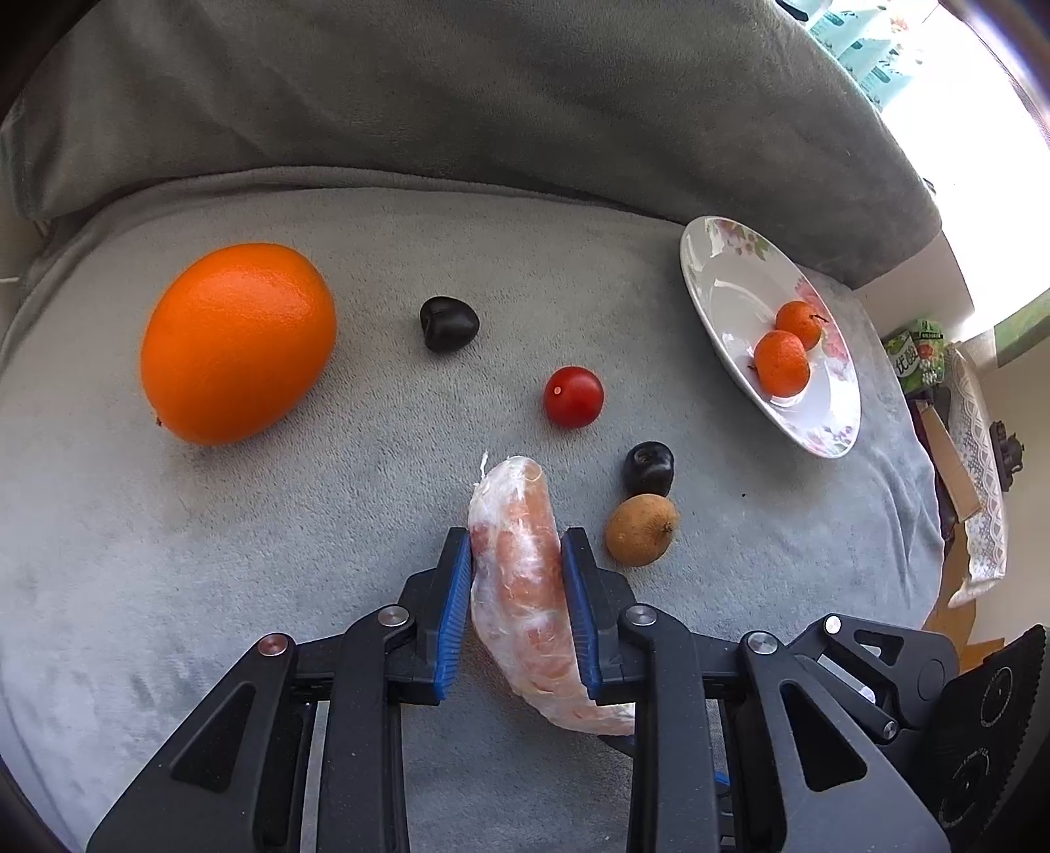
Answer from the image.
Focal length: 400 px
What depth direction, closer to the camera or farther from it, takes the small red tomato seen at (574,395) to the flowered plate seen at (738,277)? farther
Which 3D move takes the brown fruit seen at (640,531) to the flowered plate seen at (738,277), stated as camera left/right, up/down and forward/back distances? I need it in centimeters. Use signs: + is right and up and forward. +11, +15, +10
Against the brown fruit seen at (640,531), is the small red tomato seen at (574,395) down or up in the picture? up
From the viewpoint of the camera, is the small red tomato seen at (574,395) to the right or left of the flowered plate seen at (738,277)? left
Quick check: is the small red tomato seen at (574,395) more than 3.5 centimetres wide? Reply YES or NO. NO.
